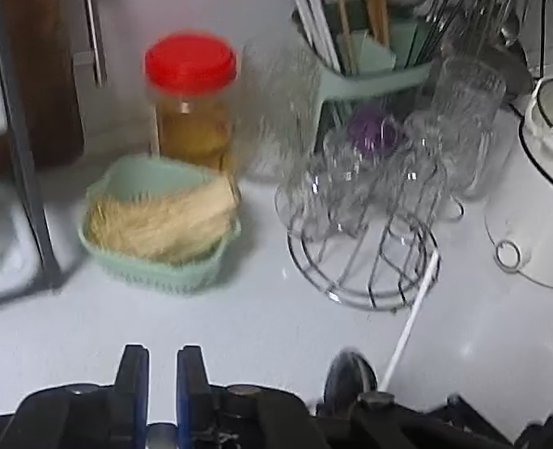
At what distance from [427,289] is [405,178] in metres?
0.116

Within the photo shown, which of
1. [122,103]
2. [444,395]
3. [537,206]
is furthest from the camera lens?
[122,103]

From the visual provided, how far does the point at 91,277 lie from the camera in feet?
1.890

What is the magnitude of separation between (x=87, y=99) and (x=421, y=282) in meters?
0.404

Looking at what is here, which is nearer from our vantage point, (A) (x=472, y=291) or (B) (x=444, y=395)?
(B) (x=444, y=395)

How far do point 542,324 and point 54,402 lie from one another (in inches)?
24.48

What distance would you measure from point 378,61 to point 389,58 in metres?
0.013

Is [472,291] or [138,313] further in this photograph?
[472,291]

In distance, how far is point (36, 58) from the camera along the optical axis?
49.5 centimetres

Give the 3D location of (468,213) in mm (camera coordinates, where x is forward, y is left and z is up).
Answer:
(713, -234, 12)

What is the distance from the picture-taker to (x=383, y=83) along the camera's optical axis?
64.5 cm

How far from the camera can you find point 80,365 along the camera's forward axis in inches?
20.03

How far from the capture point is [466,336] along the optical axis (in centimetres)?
59.1

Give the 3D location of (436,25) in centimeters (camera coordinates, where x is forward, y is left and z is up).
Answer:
(70.7, -20.4, 24.1)

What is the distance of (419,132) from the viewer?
0.597 metres

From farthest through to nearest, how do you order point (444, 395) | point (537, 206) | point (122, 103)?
point (122, 103) → point (537, 206) → point (444, 395)

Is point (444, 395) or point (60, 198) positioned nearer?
point (444, 395)

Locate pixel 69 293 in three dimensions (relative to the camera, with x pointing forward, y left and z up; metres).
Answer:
(0.557, 0.197, -0.067)

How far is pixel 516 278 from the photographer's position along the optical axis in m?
0.653

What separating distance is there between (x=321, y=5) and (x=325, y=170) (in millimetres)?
158

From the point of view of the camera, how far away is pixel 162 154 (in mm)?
624

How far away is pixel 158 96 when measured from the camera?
22.78 inches

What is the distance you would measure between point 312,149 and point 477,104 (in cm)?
18.9
